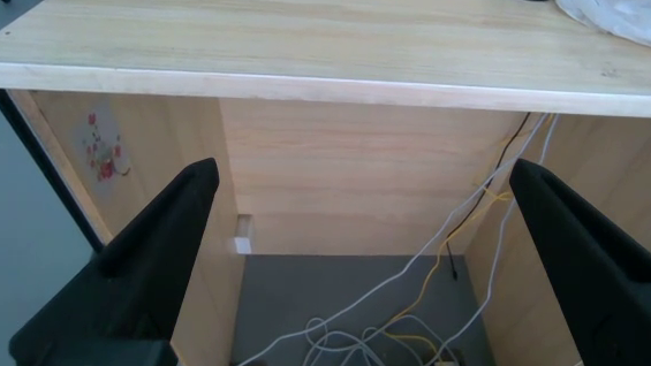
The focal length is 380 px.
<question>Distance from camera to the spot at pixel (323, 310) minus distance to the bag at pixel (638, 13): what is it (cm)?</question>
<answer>~79.6 cm</answer>
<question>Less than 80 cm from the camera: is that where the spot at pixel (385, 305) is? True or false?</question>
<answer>false</answer>
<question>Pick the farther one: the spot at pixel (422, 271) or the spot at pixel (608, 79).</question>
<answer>the spot at pixel (422, 271)</answer>
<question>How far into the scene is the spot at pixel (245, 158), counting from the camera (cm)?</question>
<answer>~92.2 cm</answer>
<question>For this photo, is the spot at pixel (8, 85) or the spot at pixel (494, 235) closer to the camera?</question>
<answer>the spot at pixel (8, 85)</answer>
